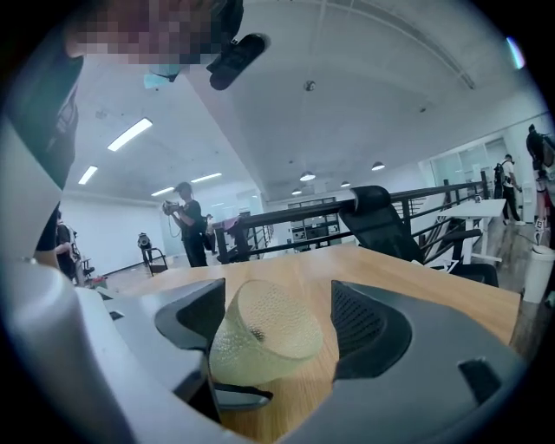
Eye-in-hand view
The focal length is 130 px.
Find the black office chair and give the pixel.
column 381, row 217
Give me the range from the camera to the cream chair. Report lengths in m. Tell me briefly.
I'd need a view that shows the cream chair, and this one doesn't.
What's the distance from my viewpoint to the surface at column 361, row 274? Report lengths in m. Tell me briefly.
0.361 metres from the camera.
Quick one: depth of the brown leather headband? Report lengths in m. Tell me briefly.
This photo doesn't show any brown leather headband.
